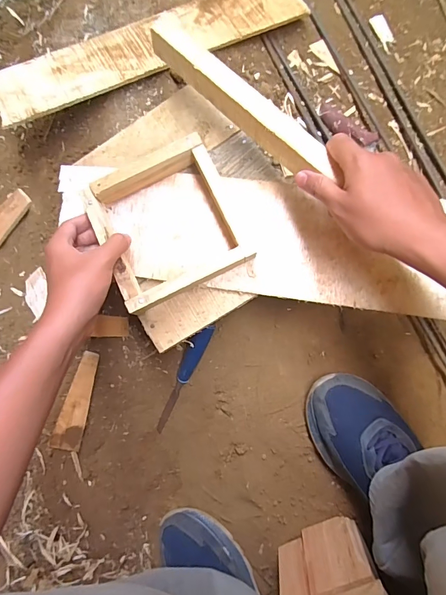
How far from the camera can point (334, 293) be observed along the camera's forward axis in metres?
0.410

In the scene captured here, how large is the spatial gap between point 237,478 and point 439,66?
724 mm

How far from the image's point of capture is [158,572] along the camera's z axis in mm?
371

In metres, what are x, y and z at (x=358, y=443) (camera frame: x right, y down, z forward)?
(0.162, 0.175, 0.435)

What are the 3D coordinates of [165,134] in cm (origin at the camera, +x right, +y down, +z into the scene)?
(-7.2, -20.3, 45.1)

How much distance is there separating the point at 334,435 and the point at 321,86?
53.0cm

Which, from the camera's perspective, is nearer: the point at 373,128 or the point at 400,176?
the point at 400,176

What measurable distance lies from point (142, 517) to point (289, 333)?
373 millimetres

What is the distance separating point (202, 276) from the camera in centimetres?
39.1

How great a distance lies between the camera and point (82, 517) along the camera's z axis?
0.552 m

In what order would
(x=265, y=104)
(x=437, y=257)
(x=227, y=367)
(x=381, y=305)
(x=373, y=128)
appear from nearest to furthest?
(x=437, y=257) < (x=265, y=104) < (x=381, y=305) < (x=227, y=367) < (x=373, y=128)

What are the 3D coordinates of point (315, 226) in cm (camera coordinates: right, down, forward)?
(10.5, -8.1, 41.7)

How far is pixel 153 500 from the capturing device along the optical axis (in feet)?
1.897

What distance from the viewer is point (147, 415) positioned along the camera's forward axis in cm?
59.5

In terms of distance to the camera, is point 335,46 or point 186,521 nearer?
point 186,521

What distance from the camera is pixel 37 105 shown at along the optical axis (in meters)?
0.482

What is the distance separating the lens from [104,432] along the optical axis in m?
0.589

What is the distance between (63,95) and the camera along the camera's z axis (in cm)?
49.2

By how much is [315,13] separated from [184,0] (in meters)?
0.212

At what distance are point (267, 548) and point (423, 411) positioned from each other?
0.290 meters

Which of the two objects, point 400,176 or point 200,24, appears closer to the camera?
point 400,176

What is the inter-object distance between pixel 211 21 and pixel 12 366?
1.819 feet

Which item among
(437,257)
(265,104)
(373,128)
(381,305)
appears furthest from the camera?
(373,128)
